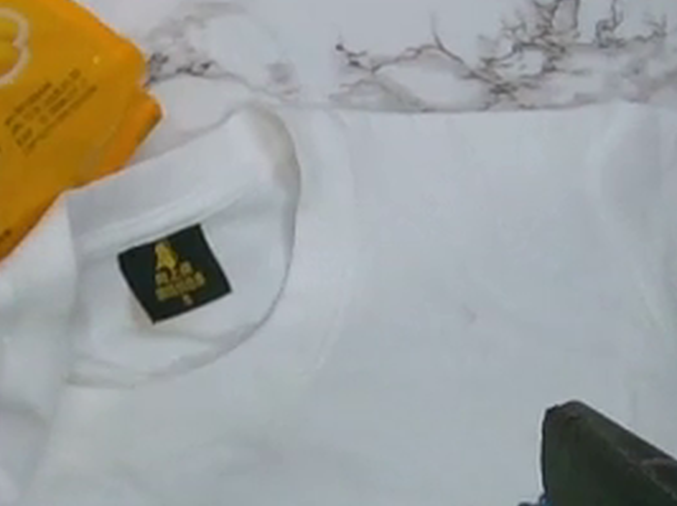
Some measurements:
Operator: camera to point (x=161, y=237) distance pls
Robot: 39.7cm
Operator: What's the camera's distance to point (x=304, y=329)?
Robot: 40.8cm
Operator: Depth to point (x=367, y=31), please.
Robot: 47.1cm
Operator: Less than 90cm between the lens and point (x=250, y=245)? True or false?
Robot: true
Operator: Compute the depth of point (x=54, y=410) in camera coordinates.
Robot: 33.7cm
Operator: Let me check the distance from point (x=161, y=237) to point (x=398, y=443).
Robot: 12.8cm
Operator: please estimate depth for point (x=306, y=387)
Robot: 40.1cm
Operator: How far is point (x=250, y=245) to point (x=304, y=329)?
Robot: 4.1cm
